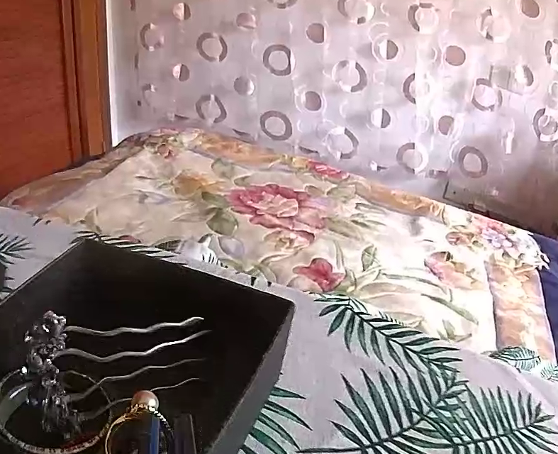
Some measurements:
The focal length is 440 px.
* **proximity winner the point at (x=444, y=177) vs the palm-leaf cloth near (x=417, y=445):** The palm-leaf cloth near (x=417, y=445)
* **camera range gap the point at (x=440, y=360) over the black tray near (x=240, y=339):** 58 mm
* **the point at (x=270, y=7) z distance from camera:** 1845 mm
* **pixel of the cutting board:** Not in frame
